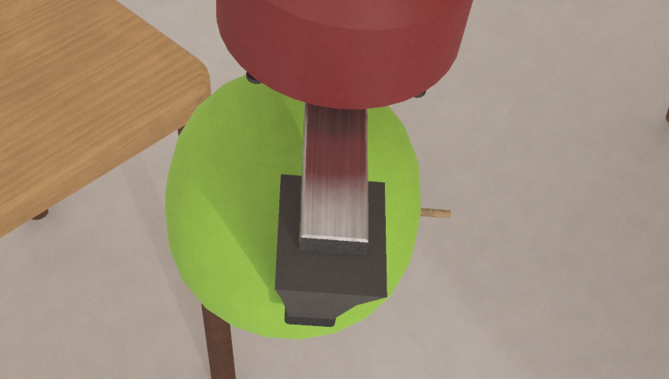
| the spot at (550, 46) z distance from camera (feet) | 5.6 |
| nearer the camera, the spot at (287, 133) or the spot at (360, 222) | spot at (360, 222) |
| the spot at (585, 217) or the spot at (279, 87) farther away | spot at (585, 217) |
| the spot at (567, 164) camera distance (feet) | 5.0 |
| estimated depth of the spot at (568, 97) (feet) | 5.3 |
